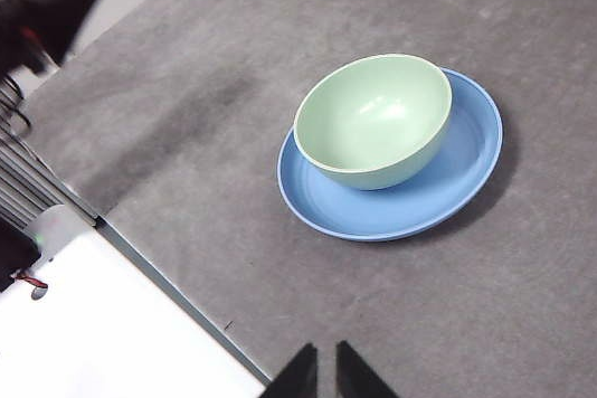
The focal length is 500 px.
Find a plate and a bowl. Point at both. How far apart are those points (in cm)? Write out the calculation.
Plate: pixel (398, 211), depth ≈ 42.2 cm
Bowl: pixel (371, 122), depth ≈ 47.6 cm
Gap across the image ≈ 8.9 cm
Depth gap = 47.6 − 42.2 = 5.4 cm
Distance = √(gap across the image² + depth gap²) = √(8.9² + 5.4²) = 10.4 cm
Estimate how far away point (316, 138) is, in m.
0.455
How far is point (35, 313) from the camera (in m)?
0.490
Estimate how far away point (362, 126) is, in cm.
47.6
